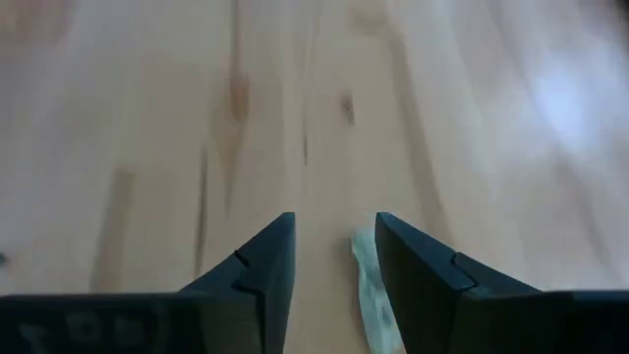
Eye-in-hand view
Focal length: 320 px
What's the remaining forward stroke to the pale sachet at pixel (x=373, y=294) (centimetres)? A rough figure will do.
about 3 cm

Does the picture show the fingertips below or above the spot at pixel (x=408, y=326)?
above

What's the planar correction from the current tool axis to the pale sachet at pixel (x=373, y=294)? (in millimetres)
right by 20 mm / down by 53 mm

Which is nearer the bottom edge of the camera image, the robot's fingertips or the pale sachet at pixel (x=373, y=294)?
the pale sachet at pixel (x=373, y=294)

